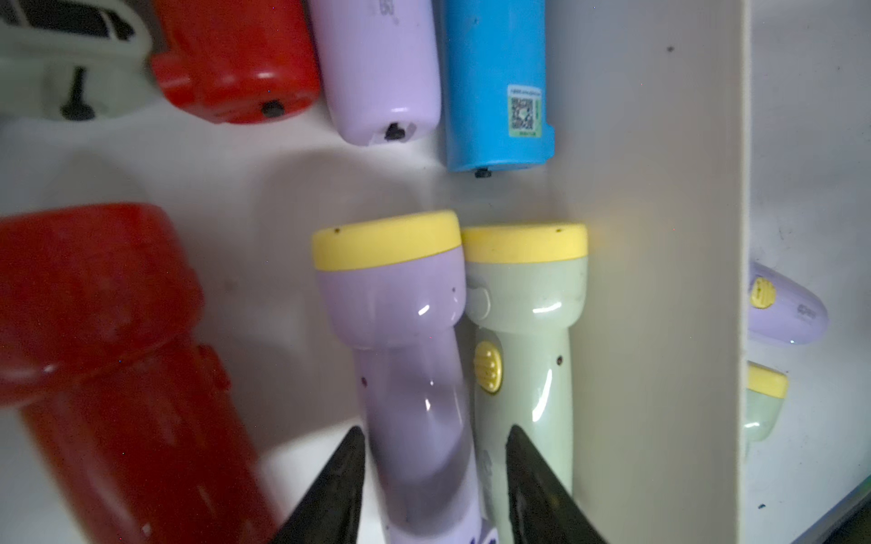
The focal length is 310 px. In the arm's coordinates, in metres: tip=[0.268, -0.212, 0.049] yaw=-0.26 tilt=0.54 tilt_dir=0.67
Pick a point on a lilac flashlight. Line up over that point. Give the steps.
Lilac flashlight: pixel (409, 367)
Going straight down, the gripper lands at: (434, 438)
Gap right in the image ≈ -0.008 m
Gap up in the image ≈ 0.024 m
Image right, in the arm's axes = (cos(yaw), sin(yaw)) = (cos(-0.26), sin(-0.26)) = (0.966, -0.257)
Image up, in the arm's axes = (-sin(yaw), cos(yaw)) = (0.257, 0.966)
Move = gap right × image right + gap up × image up = -0.008 × (0.966, -0.257) + 0.024 × (0.257, 0.966) = (-0.002, 0.025) m
Target = tip + move = (0.268, -0.212) + (-0.002, 0.025) = (0.266, -0.187) m
Length of the move = √((-0.002)² + 0.025²) = 0.025 m
Lined up already (within 0.02 m)? 0.025 ≥ 0.02, so no
